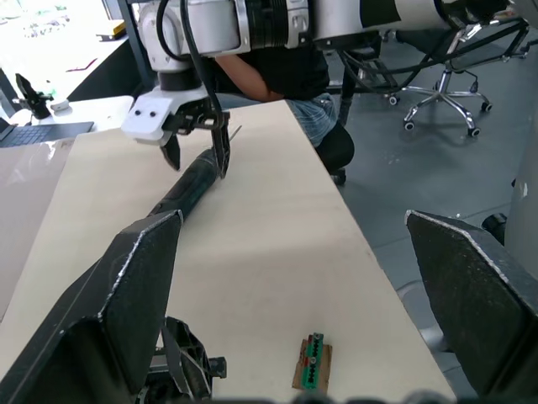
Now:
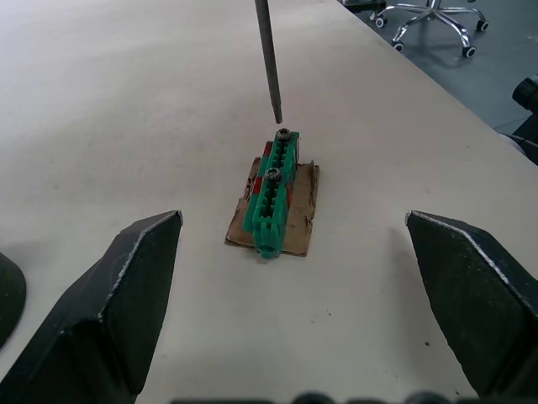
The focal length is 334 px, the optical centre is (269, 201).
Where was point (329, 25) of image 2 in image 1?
[341, 232]
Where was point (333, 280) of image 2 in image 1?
out of view
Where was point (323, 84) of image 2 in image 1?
[336, 288]
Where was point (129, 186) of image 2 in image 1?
[245, 350]
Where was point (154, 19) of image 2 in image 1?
[237, 213]
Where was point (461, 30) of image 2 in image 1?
[466, 113]
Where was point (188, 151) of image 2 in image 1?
[270, 330]
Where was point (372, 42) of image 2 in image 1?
[364, 252]
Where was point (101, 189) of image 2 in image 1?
[232, 351]
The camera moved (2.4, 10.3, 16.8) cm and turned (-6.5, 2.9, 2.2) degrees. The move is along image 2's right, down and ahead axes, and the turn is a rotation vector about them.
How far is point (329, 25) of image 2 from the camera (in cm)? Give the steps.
Same point in image 1: (341, 232)
Lens distortion: small
With the camera's turn undone = (341, 232) rotated by (6.5, -2.9, -2.2) degrees = (324, 191)
Shift in y = 191 − 25 = 166 px
Pixels from centre = 191 − 201 = -10 px
Depth = (focal length × move down − pixels from centre × move ahead) / shift = (334 × 10.3 − (-10) × 16.8) / 166 = (3440.2 − (-168)) / 166 = 3608.2 / 166 = 21.7 cm
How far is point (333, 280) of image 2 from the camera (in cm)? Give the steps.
Same point in image 1: out of view, so can't triangulate
Depth by eye ≈ 9.8 cm
